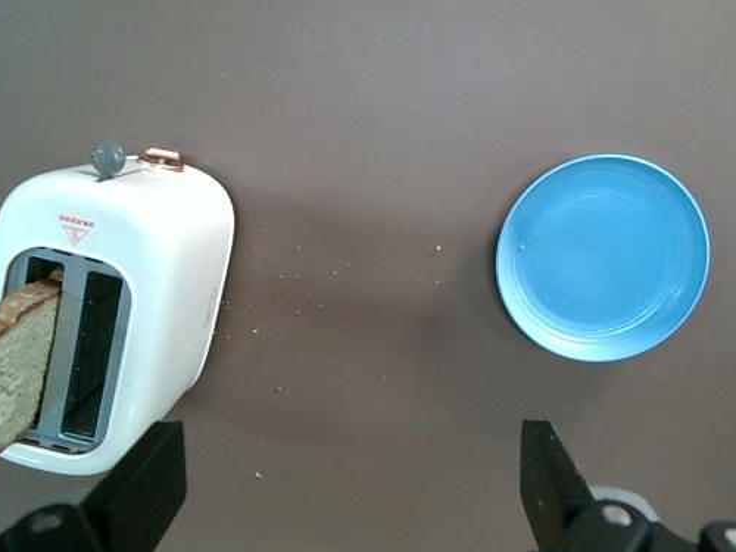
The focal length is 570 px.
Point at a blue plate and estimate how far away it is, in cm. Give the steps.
Position in the image: (605, 259)
Edge pixels: (495, 258), (710, 258)
Size in the image = 710 − 495 = 215 px
Real size ≈ 20.1 cm
Depth = focal length × real size ÷ size in the image = 570 × 20.1 ÷ 215 = 53.3 cm
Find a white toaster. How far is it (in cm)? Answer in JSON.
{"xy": [137, 284], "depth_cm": 38.8}
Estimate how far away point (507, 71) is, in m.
0.528
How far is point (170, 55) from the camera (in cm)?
52.4
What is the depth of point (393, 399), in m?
0.576
